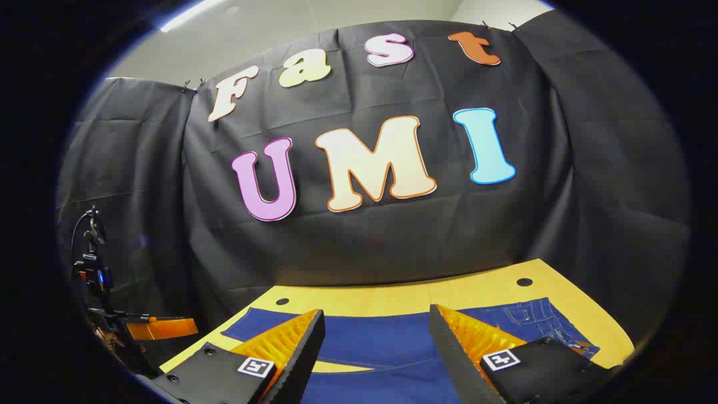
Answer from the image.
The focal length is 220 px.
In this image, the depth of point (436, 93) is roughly 68.3 centimeters.
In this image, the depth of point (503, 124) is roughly 62.5 centimeters.
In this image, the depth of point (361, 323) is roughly 51.5 centimeters.
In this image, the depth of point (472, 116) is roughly 65.1 centimeters.
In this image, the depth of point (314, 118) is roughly 79.1 centimeters.
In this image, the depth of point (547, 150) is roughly 58.9 centimeters.
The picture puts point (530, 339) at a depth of 26.0 centimeters.
